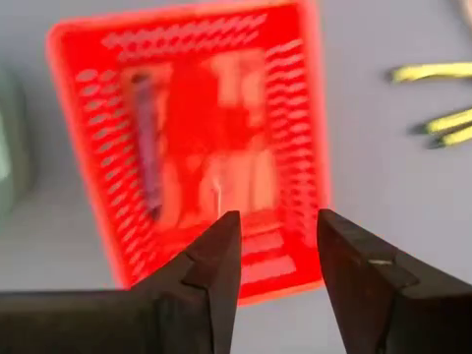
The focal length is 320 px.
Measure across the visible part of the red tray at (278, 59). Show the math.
Actual size ≈ 11.7 cm
Opposite edges: (81, 166), (325, 145)
Size in pixels = √((325 - 81)² + (166 - 145)²) = 245 px
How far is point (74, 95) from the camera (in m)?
0.14
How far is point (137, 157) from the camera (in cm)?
19.7
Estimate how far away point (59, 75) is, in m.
0.13
